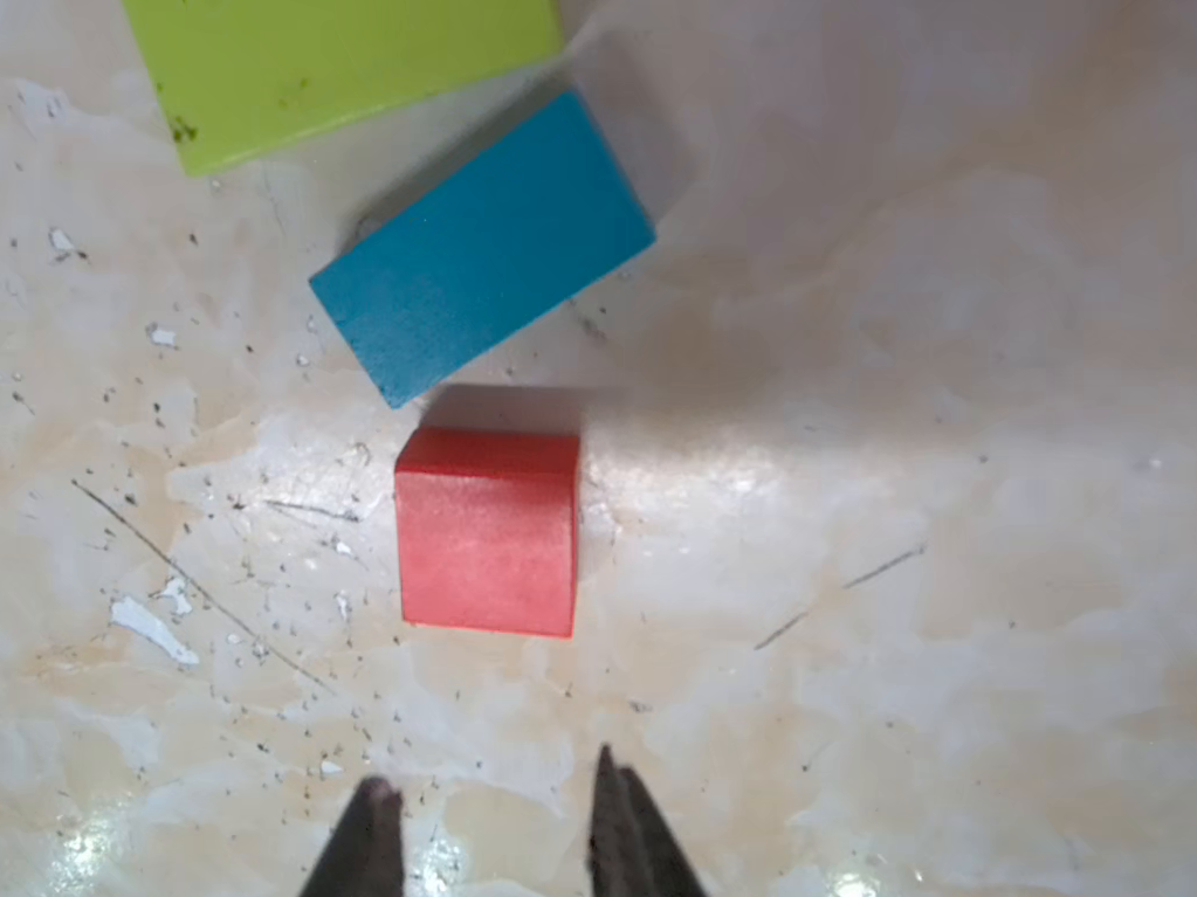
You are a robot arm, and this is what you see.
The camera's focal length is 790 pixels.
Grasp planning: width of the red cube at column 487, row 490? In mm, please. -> 30 mm
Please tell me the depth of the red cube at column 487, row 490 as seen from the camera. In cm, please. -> 12.8 cm
